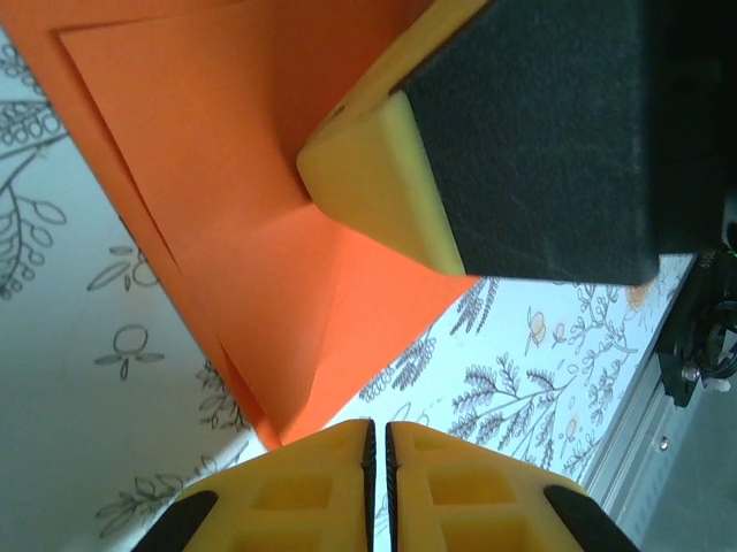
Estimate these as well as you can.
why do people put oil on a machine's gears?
oil cuts down friction, so the gears run smoother and wear out more slowly.

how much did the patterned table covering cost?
i can't tell its price from a photo.

Required end-effector translation to the orange paper at pixel <232, 207> (centimetres)? Answer in a sentence.
Move 3.1 cm left, 4.4 cm up and 2.0 cm forward.

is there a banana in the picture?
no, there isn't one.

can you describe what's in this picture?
orange paper lies on a white surface with a leafy plant pattern, with yellow and black gripper parts at the bottom and another yellow and black piece reaching in from the upper right.

